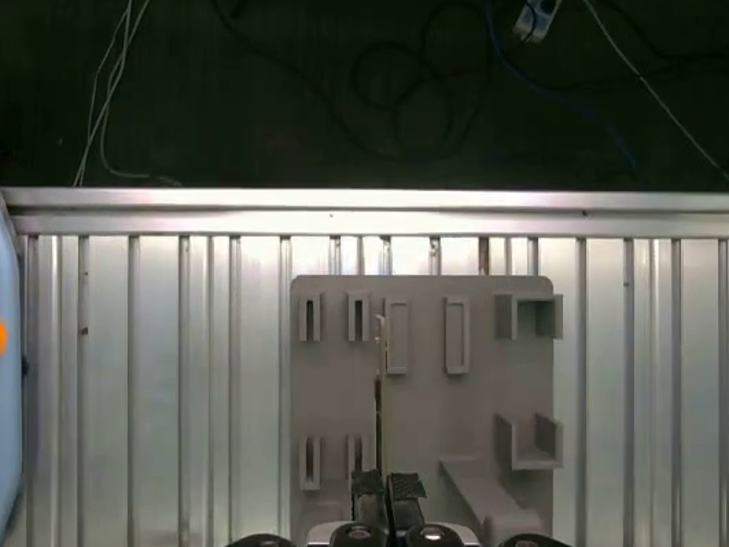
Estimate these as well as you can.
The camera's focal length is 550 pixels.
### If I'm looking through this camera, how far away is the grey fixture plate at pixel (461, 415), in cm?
Maybe 42.5 cm.

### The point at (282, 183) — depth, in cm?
It's about 125.1 cm away.

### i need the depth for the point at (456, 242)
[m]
About 0.439 m.

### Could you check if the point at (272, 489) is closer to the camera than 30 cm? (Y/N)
N

